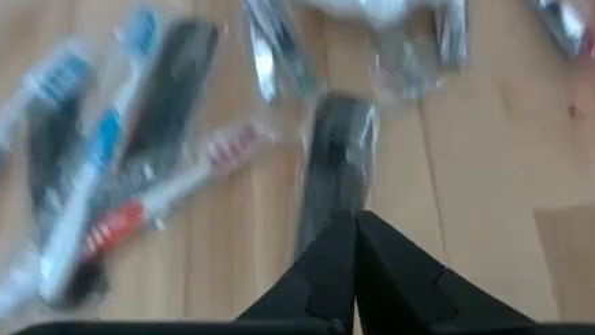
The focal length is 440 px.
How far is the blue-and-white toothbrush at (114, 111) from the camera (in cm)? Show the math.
Physical size ≈ 16.9 cm
Edges: (46, 301), (152, 9)
Size in the image = √((152 − 46)² + (301 − 9)²) = 311 px
Depth = focal length × physical size ÷ size in the image = 440 × 16.9 ÷ 311 = 23.9 cm
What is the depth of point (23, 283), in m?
0.202
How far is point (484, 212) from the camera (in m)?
0.207
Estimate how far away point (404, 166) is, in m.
0.219
